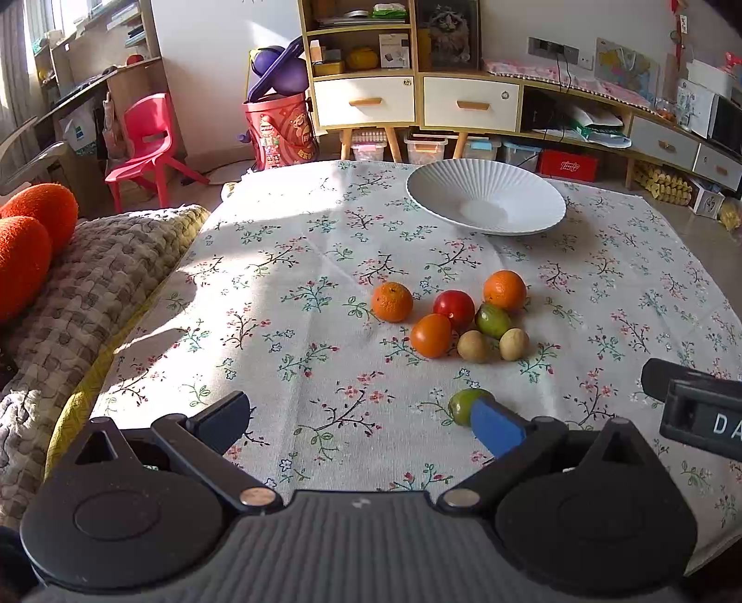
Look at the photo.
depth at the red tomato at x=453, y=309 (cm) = 28.4
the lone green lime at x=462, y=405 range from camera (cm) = 22.5
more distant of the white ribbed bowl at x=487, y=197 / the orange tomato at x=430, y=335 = white ribbed bowl
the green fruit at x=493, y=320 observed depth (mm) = 279
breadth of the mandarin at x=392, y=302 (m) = 0.038
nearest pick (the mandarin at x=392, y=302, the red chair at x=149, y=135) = mandarin
